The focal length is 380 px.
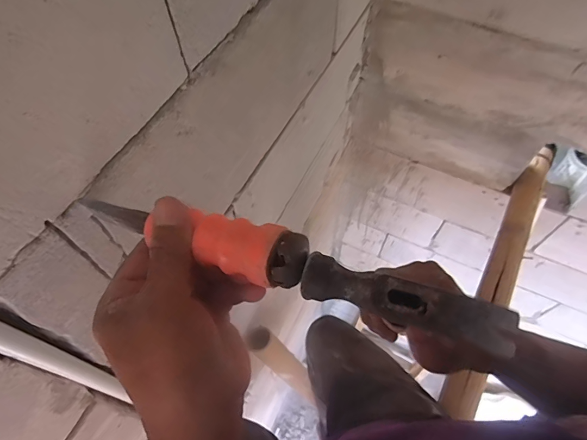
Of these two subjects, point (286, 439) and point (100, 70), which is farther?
point (286, 439)

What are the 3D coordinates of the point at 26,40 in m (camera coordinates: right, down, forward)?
(-0.139, -0.094, 0.200)

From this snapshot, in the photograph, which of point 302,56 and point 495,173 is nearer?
point 302,56

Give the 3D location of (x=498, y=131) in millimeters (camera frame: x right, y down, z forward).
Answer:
(450, -195, 841)

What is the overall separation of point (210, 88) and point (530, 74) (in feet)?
2.115

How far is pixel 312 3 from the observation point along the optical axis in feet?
1.625

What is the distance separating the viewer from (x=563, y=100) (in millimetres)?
720

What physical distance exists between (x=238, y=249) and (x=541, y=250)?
1.112 meters

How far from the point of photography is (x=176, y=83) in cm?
32.3

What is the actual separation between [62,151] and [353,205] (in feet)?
3.646

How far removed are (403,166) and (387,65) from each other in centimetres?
31.0

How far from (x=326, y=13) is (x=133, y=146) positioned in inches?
15.77

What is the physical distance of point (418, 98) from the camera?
878mm

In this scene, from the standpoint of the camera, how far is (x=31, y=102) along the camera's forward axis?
0.702 ft

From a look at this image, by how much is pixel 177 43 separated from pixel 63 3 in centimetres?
10.6

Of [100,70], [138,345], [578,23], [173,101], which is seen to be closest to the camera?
[138,345]

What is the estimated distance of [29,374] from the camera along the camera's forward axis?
293 mm

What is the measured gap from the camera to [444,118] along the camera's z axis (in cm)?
88.1

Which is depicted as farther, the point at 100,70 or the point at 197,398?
the point at 100,70

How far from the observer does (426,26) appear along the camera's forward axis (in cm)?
74.9

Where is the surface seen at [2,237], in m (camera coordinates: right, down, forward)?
(-0.173, 0.011, 0.228)

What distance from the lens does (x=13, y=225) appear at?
232mm

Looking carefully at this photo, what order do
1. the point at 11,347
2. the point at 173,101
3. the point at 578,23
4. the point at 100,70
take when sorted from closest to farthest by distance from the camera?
the point at 100,70 < the point at 11,347 < the point at 173,101 < the point at 578,23
